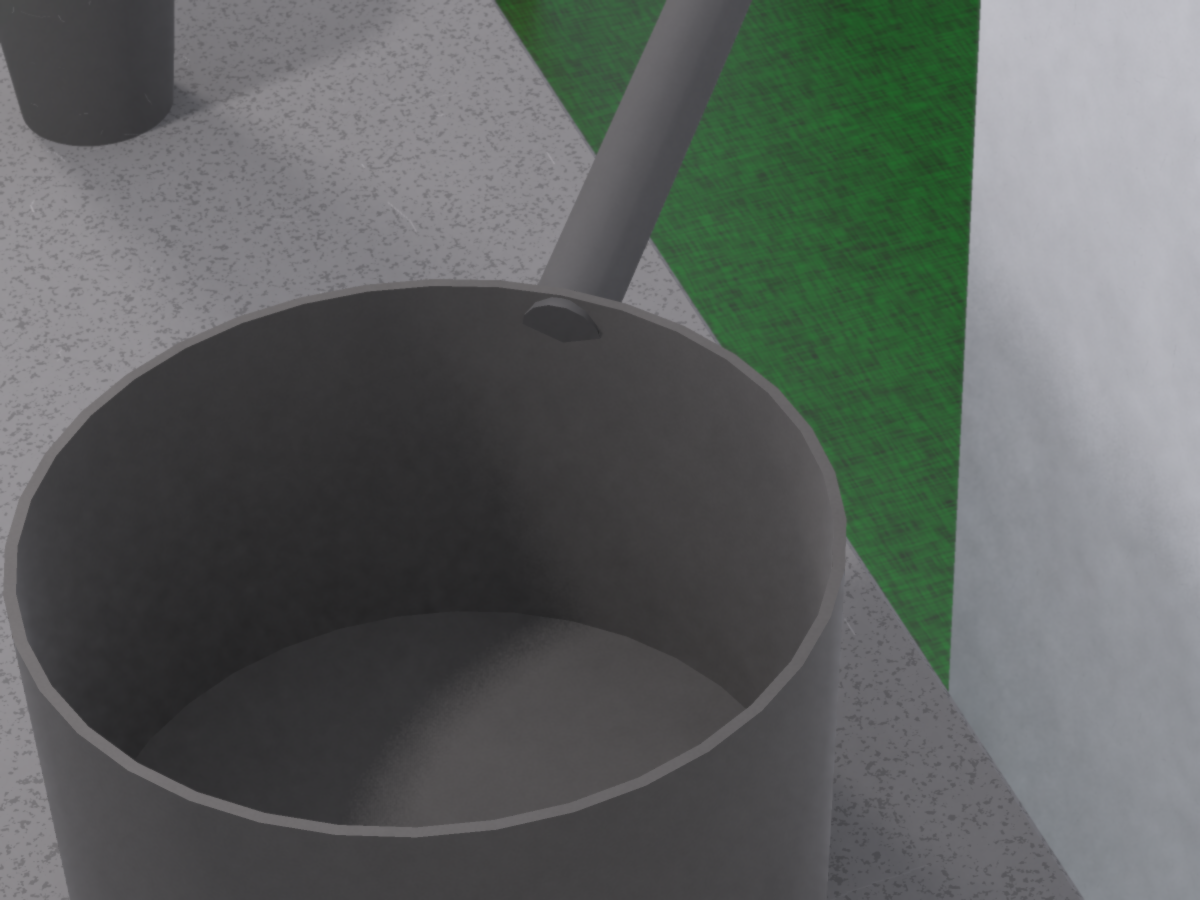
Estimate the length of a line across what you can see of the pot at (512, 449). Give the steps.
Physical size ≈ 18.9 cm
Edges: (48, 449), (822, 449)
Size in pixels = 822 - 48 = 774 px
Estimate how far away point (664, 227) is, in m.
2.509
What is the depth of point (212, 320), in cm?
110.1
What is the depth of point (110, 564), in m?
0.911
